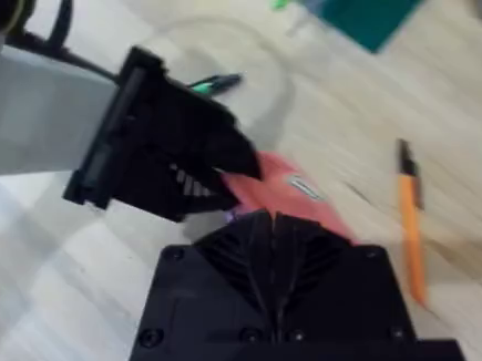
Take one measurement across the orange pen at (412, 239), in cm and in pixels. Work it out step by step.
Actual span ≈ 14.1 cm
Edge pixels: (407, 141), (416, 301)
Span in pixels = √((416 − 407)² + (301 − 141)²) = 160 px
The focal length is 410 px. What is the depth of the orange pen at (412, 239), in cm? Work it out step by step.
Distance from the camera = focal length × actual span ÷ span in pixels = 410 × 14.1 ÷ 160 = 36.1 cm
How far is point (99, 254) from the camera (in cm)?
40.3
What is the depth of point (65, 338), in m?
0.397
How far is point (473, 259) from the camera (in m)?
0.351
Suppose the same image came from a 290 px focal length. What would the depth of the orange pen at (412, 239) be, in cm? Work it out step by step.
Distance from the camera = focal length × actual span ÷ span in pixels = 290 × 14.1 ÷ 160 = 25.6 cm
